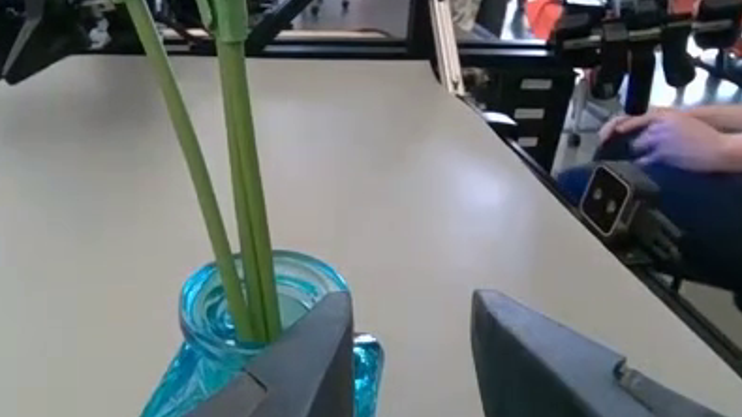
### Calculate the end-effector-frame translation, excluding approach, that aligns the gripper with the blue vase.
2 in left / 1 in down.

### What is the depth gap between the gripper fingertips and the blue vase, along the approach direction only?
2 in.

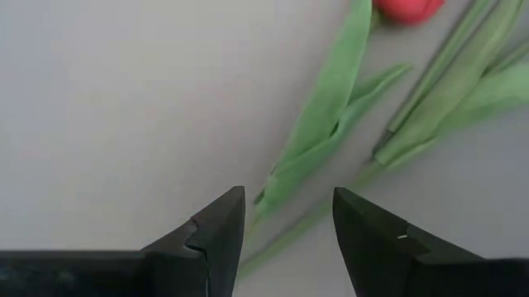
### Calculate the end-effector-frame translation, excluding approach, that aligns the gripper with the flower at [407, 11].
2 in right / 3 in up.

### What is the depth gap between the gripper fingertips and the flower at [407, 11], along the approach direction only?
1 in.

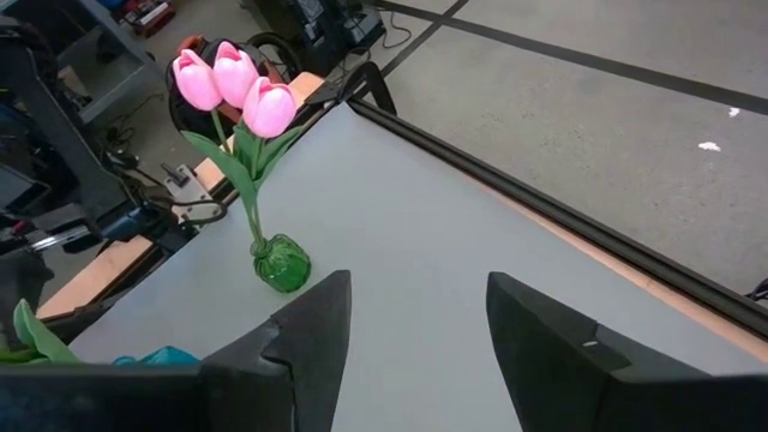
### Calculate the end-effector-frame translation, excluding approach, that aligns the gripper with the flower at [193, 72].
6 in left / 2 in up.

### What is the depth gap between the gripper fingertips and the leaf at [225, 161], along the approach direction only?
10 in.

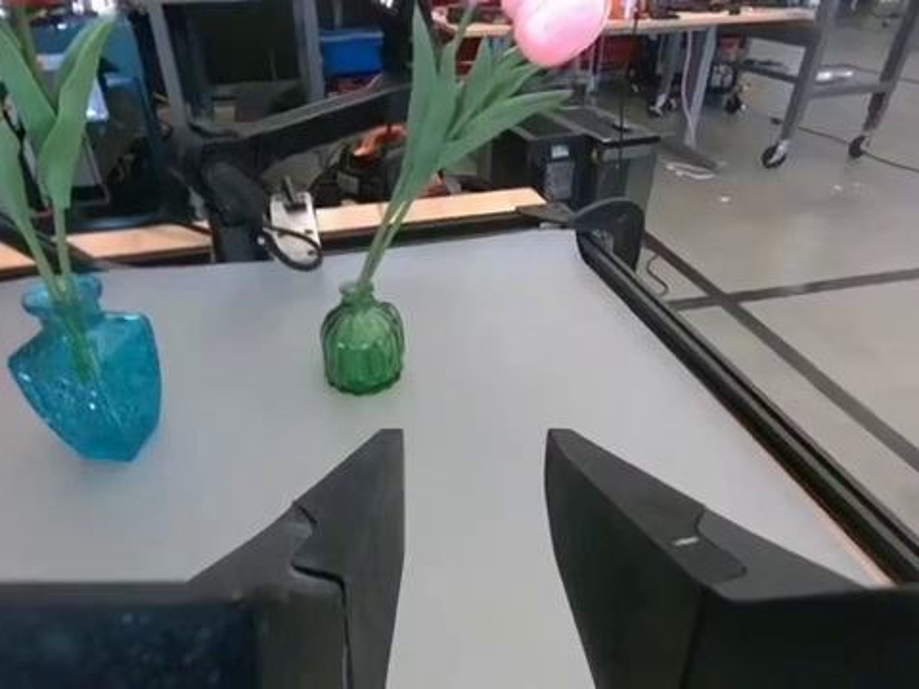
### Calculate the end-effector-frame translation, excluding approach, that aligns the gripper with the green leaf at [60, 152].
7 in left / 2 in up.

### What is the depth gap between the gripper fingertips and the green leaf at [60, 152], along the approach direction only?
8 in.

